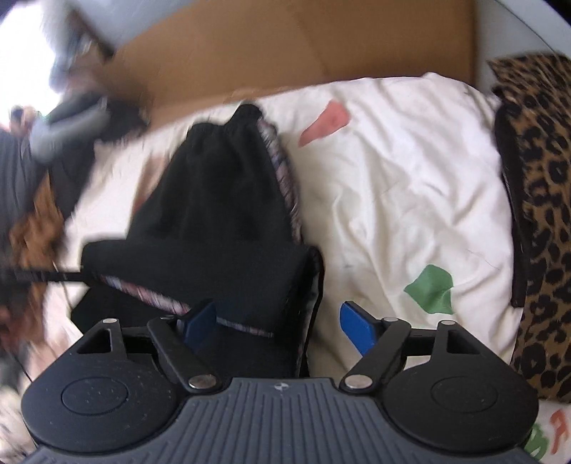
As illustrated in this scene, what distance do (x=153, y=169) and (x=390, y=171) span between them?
40.0 centimetres

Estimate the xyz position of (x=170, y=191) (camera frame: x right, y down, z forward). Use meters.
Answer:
(-0.149, -0.066, 0.329)

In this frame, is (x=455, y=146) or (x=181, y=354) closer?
(x=181, y=354)

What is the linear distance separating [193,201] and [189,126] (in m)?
0.258

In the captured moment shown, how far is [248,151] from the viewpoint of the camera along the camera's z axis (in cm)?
29.5

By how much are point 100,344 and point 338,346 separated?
0.609 feet

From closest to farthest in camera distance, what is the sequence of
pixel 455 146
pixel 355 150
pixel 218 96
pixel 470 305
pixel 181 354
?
1. pixel 181 354
2. pixel 470 305
3. pixel 455 146
4. pixel 355 150
5. pixel 218 96

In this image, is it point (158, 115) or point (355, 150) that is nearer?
point (355, 150)

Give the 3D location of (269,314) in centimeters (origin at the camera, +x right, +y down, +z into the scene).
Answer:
(-1.0, 5.3, 18.7)

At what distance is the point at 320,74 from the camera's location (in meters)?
0.396

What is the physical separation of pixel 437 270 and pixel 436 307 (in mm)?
34

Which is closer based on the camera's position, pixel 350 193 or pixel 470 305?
pixel 470 305

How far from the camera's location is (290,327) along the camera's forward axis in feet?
0.637

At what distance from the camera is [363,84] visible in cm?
33.8

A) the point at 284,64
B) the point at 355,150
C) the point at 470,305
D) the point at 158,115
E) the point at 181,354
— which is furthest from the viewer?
the point at 158,115

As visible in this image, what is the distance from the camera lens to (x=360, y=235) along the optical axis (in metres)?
0.247

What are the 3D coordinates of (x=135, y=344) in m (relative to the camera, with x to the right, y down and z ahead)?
(-0.052, 0.036, 0.079)

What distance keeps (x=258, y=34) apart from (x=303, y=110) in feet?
0.570

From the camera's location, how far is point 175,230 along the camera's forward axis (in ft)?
1.017

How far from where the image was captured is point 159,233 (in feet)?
1.029

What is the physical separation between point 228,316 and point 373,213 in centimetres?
16.3

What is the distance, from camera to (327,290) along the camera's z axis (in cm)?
23.6

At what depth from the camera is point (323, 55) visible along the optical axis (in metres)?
0.354
